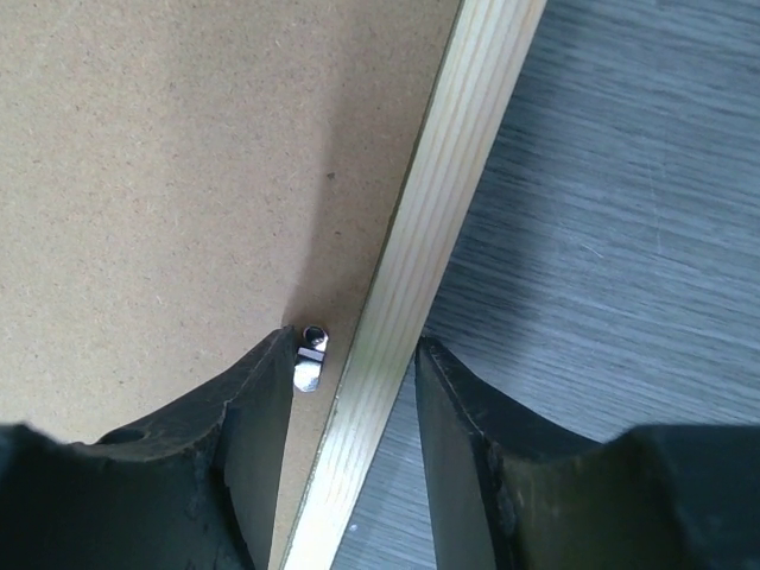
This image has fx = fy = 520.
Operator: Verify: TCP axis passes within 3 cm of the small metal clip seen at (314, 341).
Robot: Yes
